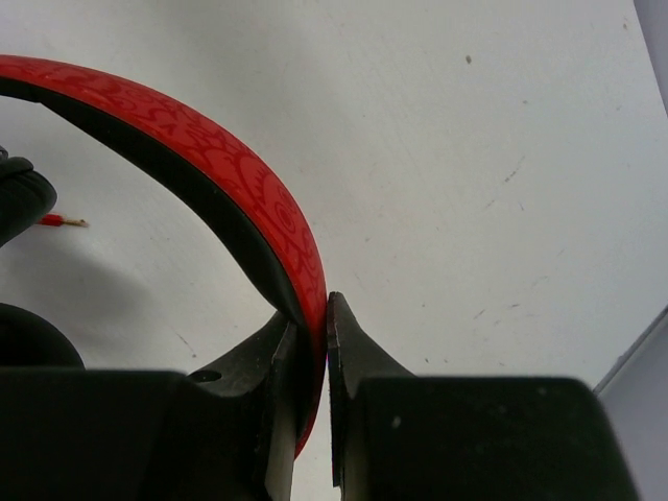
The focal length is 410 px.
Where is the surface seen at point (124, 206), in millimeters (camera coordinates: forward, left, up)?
(267, 138, 33)

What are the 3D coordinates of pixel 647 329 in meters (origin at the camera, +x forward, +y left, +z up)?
(0.496, -0.385, -0.089)

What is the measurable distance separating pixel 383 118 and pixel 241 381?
292mm

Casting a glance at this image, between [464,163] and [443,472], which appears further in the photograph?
[464,163]

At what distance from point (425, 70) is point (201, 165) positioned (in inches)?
11.40

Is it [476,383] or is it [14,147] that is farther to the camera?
[14,147]

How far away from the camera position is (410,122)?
1.110ft

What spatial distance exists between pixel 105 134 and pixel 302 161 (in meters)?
0.213

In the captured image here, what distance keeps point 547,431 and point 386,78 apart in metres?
0.334

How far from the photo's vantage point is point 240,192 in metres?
0.106

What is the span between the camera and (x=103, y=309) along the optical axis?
27.0cm

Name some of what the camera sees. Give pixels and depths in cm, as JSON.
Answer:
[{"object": "red-sleeved plug", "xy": [65, 220], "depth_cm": 25.6}, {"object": "headphones", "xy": [209, 146], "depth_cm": 11.0}]

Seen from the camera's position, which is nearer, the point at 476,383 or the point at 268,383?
the point at 476,383

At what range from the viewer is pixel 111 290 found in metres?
0.270

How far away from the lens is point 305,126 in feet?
1.003

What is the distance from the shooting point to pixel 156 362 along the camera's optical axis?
28.6 centimetres

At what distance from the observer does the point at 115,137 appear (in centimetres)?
10.2

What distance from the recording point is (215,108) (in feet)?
0.922
